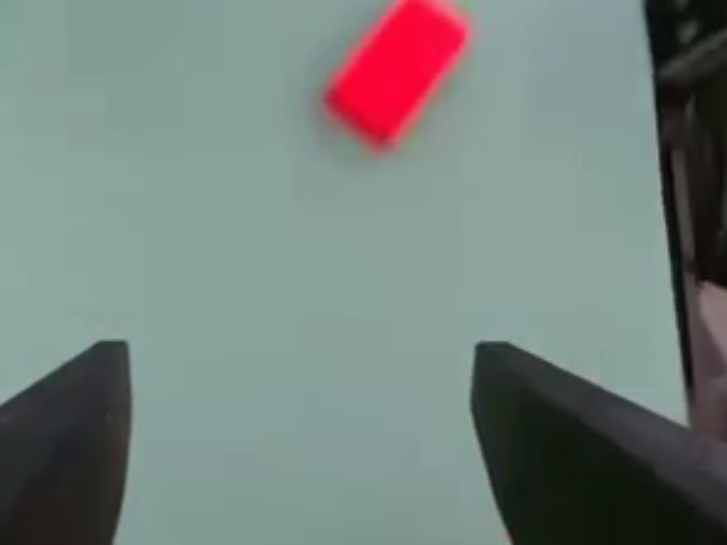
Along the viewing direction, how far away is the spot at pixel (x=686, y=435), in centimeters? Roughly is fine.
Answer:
8cm
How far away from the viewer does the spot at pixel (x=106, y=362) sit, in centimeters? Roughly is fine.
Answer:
10cm
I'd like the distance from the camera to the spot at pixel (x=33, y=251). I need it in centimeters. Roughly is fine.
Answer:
24cm
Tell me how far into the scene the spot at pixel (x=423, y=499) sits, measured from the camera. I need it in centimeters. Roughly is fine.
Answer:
27cm
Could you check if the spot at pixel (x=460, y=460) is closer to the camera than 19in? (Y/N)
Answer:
Y
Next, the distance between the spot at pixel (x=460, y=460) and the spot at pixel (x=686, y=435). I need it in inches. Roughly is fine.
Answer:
8in
